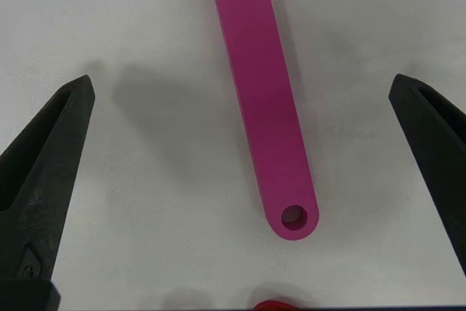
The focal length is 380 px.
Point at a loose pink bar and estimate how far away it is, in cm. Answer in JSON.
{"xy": [255, 65], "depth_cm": 12.9}
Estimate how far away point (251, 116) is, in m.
0.130
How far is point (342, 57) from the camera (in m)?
0.137
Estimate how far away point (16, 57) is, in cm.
13.6
